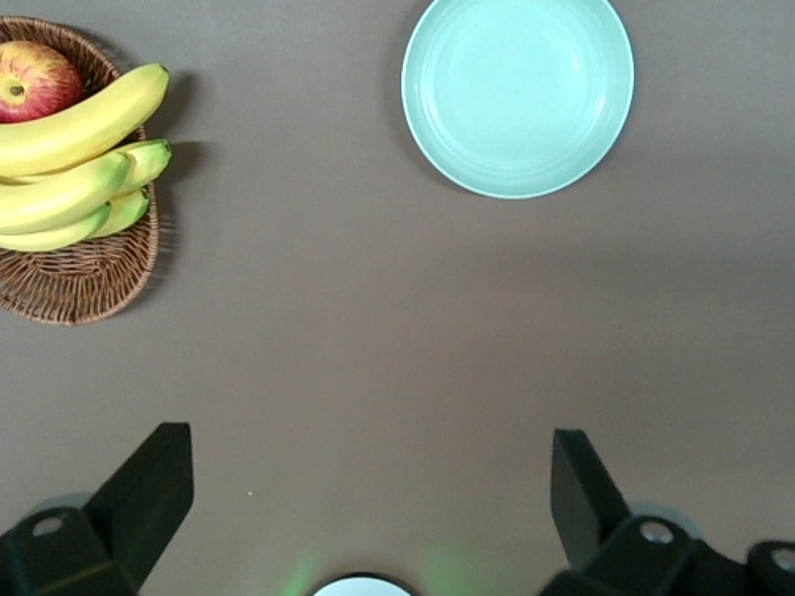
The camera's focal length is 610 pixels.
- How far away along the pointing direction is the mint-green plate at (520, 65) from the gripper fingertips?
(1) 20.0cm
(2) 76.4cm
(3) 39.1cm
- 3
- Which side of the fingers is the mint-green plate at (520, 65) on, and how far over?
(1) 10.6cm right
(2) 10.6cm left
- 1
